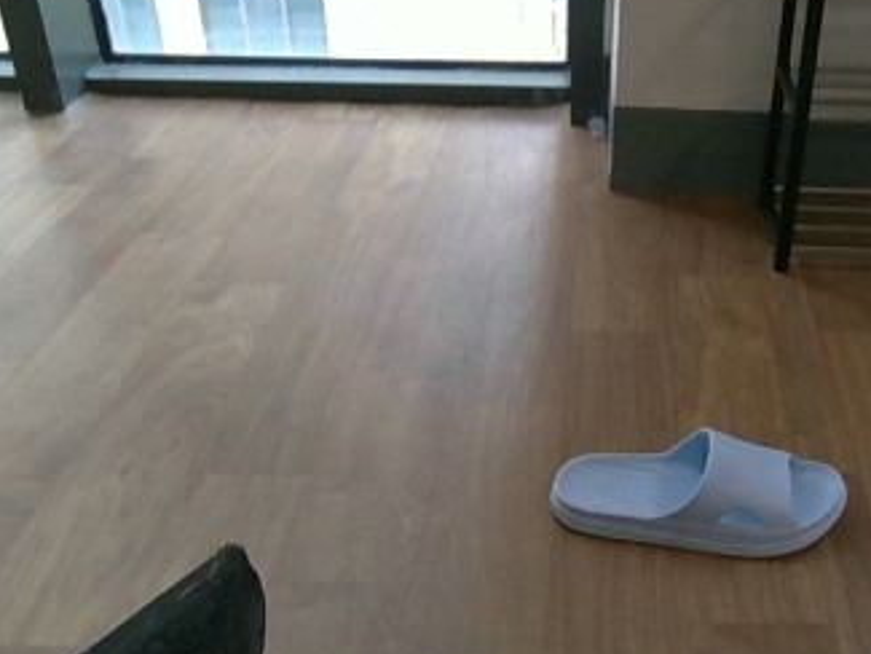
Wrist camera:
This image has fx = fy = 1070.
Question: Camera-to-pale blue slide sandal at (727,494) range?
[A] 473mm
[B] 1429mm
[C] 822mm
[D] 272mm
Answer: C

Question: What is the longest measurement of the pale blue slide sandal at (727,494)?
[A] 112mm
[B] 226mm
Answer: B

